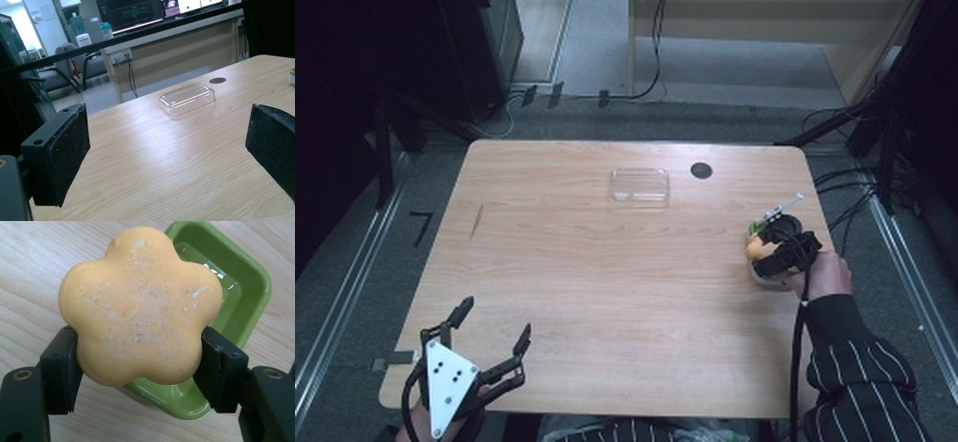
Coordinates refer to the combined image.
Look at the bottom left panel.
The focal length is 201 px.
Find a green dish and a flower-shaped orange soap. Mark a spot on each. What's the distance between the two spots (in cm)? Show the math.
Green dish: at (242, 290), depth ≈ 15.0 cm
Flower-shaped orange soap: at (138, 306), depth ≈ 7.3 cm
Difference across the image ≈ 8.6 cm
Depth difference = 15.0 - 7.3 = 7.7 cm
Straight-line distance = sqrt(difference across the image^2 + depth difference^2) = sqrt(8.6^2 + 7.7^2) = 11.5 cm
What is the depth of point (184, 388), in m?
0.154
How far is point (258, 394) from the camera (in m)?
0.060
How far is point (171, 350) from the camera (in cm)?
7.6
